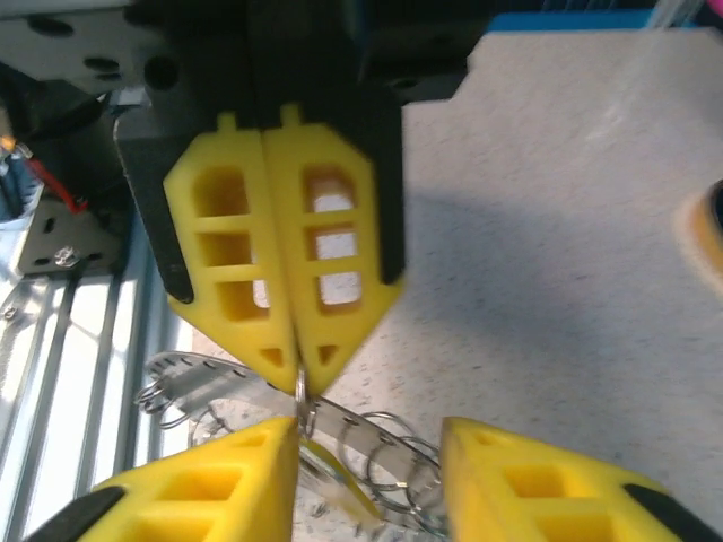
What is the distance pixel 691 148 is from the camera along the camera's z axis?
1.516 ft

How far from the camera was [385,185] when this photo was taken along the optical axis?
88 millimetres

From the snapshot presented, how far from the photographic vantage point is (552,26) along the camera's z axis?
63.4 centimetres

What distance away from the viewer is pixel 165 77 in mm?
82

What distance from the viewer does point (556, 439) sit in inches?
10.67

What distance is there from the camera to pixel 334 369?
0.339ft

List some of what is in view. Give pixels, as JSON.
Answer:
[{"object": "keyring", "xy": [198, 376]}, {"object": "key", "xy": [336, 472]}]

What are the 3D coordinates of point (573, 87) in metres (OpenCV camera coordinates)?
(0.247, -0.221, 0.516)

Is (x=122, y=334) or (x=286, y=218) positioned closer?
(x=286, y=218)

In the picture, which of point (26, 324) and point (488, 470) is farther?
point (26, 324)

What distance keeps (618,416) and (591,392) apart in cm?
2.1

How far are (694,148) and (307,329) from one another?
534mm

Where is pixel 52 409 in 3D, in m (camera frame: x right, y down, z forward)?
(-0.185, 0.080, 0.260)

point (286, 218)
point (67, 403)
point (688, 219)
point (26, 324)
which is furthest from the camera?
point (688, 219)

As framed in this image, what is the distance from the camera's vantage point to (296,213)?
0.292 feet

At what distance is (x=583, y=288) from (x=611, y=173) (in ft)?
0.511

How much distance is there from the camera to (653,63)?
56.6cm

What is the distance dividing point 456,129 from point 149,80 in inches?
16.19
